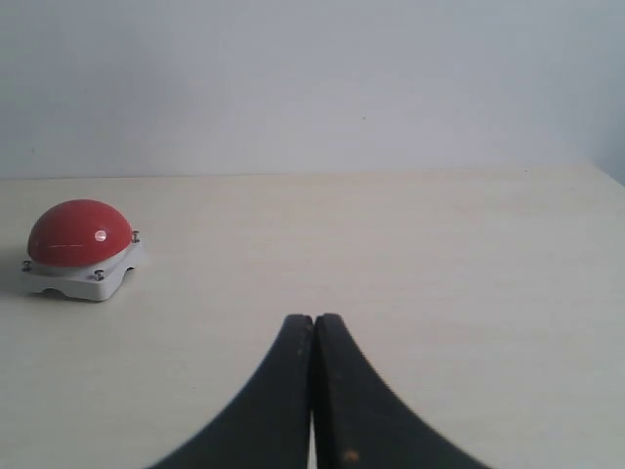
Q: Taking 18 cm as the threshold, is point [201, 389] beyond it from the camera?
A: yes
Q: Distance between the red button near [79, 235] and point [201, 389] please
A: about 19.0 cm
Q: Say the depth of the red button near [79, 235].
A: about 44.0 cm
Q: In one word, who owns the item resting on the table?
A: Unknown
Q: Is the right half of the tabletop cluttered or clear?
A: Clear
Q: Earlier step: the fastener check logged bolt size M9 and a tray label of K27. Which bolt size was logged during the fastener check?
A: The logged bolt size was M9.
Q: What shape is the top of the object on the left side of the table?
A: It is a rounded dome.
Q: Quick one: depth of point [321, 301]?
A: about 43.8 cm
